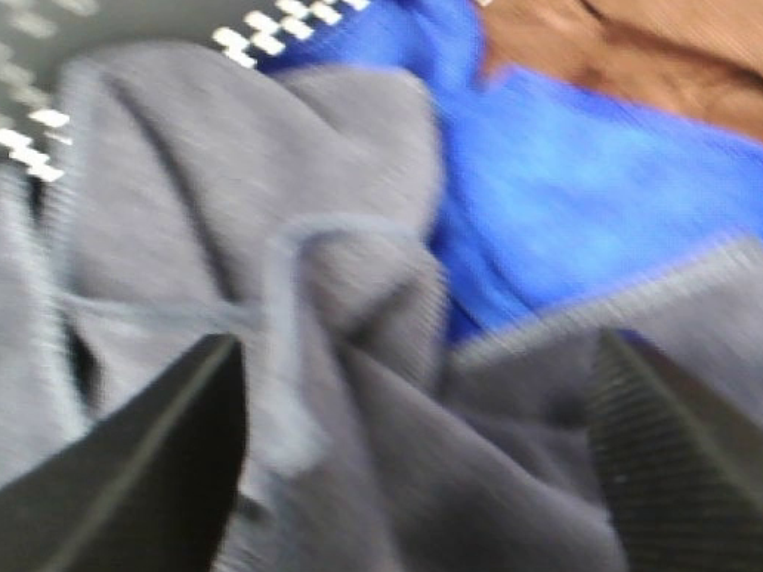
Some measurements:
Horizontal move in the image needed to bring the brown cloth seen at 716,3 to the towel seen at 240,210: left.
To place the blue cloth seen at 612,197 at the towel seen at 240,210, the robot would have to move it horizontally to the left in the image.
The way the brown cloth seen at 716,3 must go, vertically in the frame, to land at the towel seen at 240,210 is down.
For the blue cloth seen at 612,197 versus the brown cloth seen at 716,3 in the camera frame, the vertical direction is down.
